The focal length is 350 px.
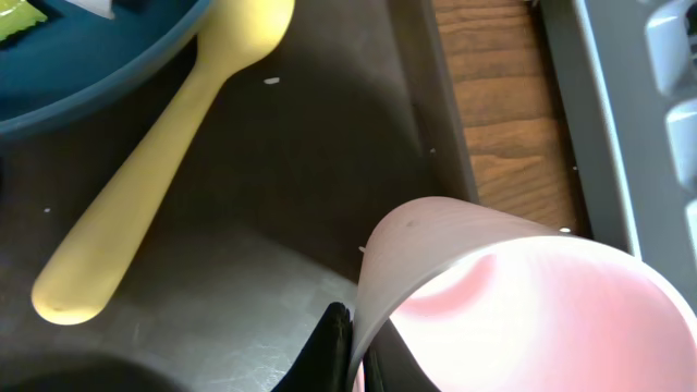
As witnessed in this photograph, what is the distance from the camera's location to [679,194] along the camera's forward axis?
15.1cm

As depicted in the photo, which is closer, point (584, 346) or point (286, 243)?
point (584, 346)

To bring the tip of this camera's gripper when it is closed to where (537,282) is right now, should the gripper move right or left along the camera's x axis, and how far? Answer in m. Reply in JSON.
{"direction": "right", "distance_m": 0.059}

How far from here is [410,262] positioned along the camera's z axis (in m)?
0.086

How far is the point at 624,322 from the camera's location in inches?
3.52

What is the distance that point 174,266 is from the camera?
13.5cm

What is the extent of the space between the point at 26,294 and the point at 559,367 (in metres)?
0.174

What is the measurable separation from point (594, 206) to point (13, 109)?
25.8 centimetres

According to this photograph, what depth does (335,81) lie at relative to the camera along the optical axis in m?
0.159

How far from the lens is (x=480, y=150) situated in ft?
0.611

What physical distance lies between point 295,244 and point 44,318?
0.088 m

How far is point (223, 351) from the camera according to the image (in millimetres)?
139

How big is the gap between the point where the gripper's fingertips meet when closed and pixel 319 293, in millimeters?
59

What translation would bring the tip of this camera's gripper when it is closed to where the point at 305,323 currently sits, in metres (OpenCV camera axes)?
(-0.018, 0.020, 0.055)

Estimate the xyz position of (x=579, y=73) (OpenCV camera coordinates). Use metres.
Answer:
(0.116, -0.062, 0.178)

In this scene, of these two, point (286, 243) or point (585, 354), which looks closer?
point (585, 354)

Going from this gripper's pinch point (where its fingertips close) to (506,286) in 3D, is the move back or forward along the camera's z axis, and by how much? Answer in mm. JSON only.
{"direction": "forward", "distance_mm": 25}

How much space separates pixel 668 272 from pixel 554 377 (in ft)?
0.341

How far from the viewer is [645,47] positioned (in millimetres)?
149

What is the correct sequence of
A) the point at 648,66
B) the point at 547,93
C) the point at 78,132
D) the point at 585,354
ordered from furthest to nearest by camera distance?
1. the point at 547,93
2. the point at 648,66
3. the point at 78,132
4. the point at 585,354

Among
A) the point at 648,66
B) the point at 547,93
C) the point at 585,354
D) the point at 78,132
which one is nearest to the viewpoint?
the point at 585,354

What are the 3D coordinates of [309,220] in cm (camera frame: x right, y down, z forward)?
(-1.8, 1.0, 15.3)

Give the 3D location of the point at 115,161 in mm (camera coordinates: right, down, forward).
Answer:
(-87, -13, 130)

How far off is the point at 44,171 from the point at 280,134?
0.084 m

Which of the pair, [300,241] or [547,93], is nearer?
[300,241]

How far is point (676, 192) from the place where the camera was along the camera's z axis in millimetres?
151

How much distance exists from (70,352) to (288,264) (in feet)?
0.266
